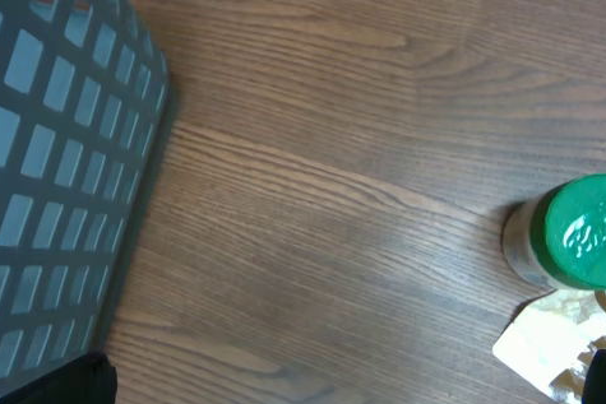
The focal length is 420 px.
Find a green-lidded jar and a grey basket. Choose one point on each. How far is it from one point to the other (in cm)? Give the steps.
Green-lidded jar: pixel (584, 240), depth ≈ 22.5 cm
Grey basket: pixel (49, 103), depth ≈ 20.4 cm
Difference in the image plane ≈ 28.7 cm
Depth difference = 22.5 − 20.4 = 2.1 cm
Total distance = √(difference in the image plane² + depth difference²) = √(28.7² + 2.1²) = 28.8 cm
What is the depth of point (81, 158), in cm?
23.6
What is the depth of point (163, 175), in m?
0.35
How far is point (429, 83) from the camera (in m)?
0.33
